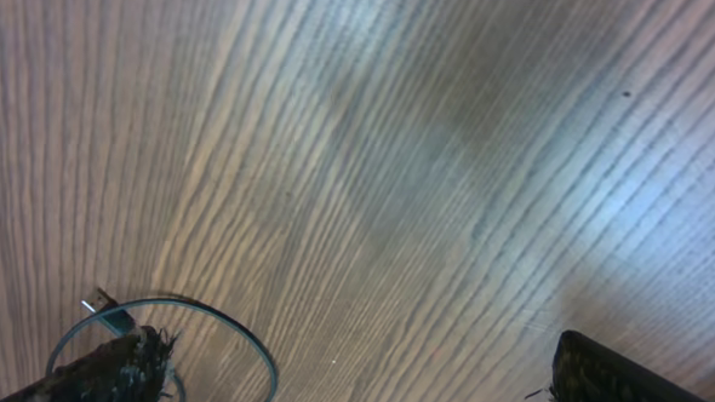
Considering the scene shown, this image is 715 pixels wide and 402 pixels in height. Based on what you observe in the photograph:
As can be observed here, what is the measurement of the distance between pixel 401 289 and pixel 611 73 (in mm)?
162

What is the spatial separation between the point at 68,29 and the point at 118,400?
0.219 meters

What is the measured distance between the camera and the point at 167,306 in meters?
0.287

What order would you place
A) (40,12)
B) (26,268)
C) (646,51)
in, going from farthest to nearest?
(26,268) → (40,12) → (646,51)

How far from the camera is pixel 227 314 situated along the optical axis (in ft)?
0.922

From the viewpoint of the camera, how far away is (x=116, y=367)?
7.5 centimetres

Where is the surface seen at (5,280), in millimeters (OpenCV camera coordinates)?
(-269, 61, 303)

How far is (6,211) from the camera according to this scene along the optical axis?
0.899 feet

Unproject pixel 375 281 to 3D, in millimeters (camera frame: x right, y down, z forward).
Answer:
(11, 51, 249)

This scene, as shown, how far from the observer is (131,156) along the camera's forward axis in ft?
0.788

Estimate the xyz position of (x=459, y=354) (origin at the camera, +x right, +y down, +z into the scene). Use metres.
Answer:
(0.070, 0.104, 0.263)

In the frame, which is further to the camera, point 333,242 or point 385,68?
point 333,242

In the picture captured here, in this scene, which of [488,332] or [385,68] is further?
[488,332]

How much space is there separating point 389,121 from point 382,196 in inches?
1.70

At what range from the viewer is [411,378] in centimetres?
27.9

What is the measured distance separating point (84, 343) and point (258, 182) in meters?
0.224

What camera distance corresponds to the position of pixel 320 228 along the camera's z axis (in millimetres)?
240

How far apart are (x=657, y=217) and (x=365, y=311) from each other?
0.580ft

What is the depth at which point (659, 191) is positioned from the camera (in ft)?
0.652

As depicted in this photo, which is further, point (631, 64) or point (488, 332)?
point (488, 332)

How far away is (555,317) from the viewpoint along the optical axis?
24.0 centimetres

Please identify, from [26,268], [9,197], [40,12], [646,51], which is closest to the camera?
[646,51]

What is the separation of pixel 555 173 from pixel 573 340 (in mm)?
136
